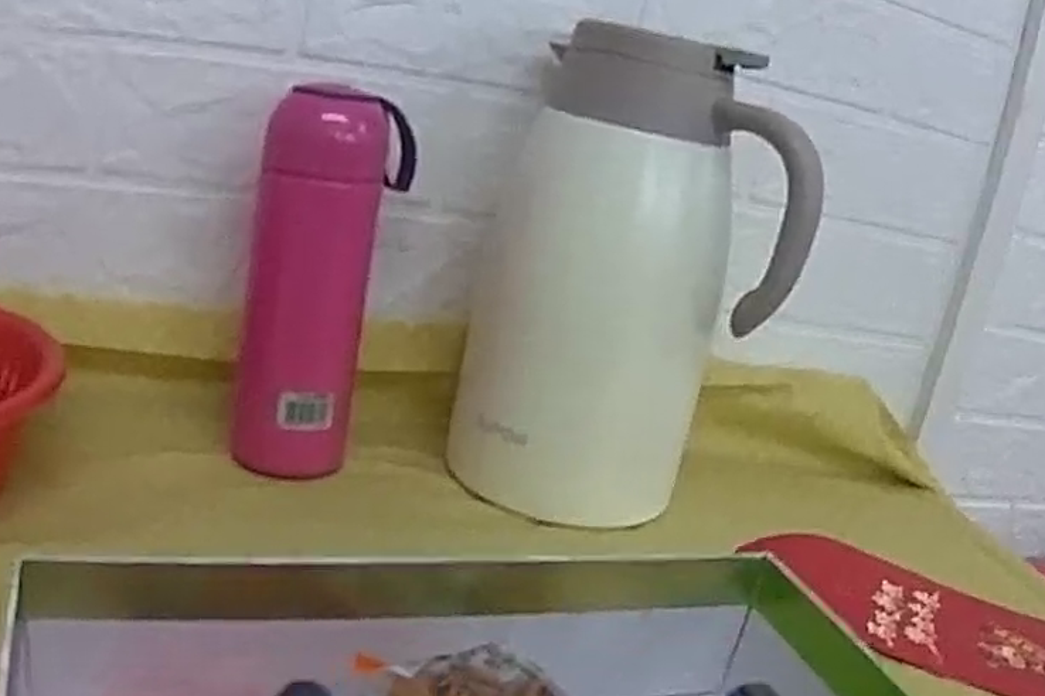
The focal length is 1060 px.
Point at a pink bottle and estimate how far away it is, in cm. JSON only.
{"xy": [312, 280], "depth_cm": 51.1}
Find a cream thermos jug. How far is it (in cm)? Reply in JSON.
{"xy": [616, 302], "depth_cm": 52.6}
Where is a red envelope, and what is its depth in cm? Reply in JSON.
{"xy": [942, 627], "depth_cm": 53.1}
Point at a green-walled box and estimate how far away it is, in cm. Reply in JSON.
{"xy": [814, 634], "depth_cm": 38.3}
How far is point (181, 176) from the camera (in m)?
0.539
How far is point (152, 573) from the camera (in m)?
0.316
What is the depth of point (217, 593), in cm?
32.7
